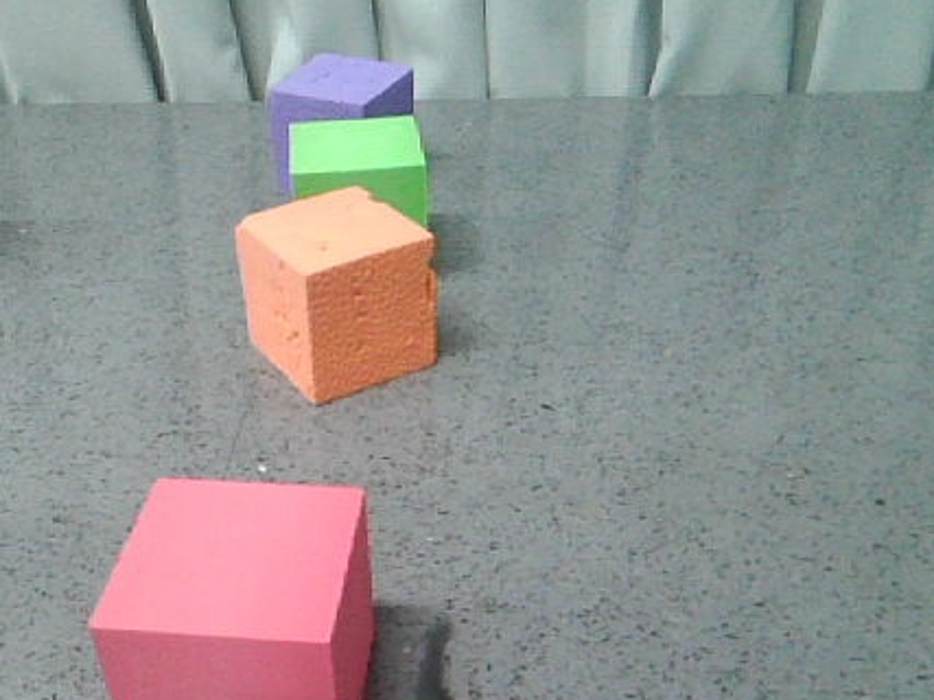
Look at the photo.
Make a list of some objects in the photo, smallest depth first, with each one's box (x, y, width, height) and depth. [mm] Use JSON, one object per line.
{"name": "orange cube", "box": [236, 188, 201, 214], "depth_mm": 418}
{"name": "green cube", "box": [289, 116, 140, 109], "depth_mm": 496}
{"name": "purple cube", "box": [267, 52, 146, 143], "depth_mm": 572}

